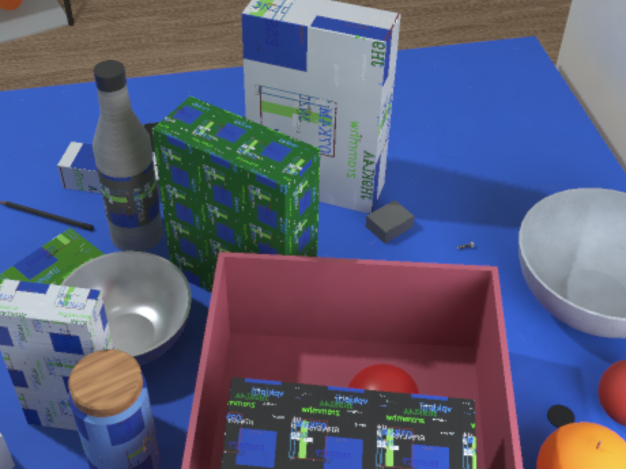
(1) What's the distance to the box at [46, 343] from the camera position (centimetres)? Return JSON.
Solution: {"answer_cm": 75.3}
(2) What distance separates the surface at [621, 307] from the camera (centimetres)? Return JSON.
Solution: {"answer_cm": 96.2}
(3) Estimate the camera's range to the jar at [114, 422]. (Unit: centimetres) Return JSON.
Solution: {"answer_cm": 71.7}
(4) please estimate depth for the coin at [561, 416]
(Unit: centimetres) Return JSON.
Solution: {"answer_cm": 87.1}
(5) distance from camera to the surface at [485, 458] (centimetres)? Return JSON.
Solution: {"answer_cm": 83.3}
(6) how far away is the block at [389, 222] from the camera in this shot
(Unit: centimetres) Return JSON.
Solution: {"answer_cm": 102.1}
